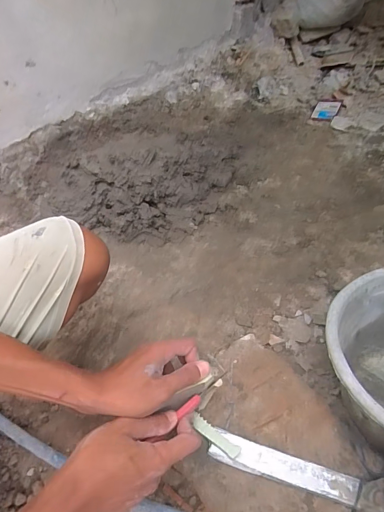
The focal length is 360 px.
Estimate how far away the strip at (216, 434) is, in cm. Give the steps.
Edges: (192, 417), (238, 455)
True size ≈ 7.4 cm
Size in the image = √((238 − 192)² + (455 − 417)²) = 60 px
Depth = focal length × true size / size in the image = 360 × 7.4 / 60 = 44.4 cm
